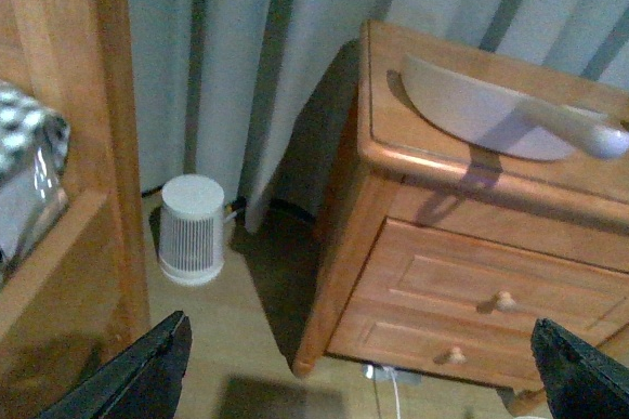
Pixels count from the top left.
Which direction in the camera image, left or right, would you advise sending the gripper so it ends up farther from the dustpan? left
The dustpan would fall on which page of a book spread, left or right, if the image is printed mirrored? left
